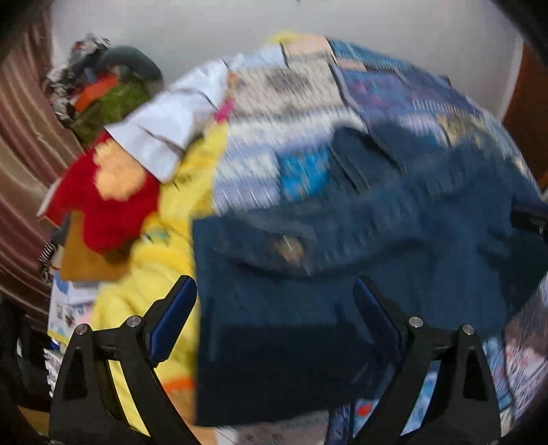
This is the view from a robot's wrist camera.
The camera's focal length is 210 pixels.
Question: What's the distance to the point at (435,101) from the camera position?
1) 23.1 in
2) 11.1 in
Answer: 2

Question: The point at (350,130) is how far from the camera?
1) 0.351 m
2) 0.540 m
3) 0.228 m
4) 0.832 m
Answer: 3

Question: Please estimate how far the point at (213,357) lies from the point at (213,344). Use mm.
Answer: 12 mm

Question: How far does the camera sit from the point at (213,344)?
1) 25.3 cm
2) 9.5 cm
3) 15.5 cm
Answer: 3

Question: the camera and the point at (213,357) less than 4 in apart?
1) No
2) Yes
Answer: 1

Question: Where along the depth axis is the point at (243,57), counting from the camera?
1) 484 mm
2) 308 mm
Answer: 1

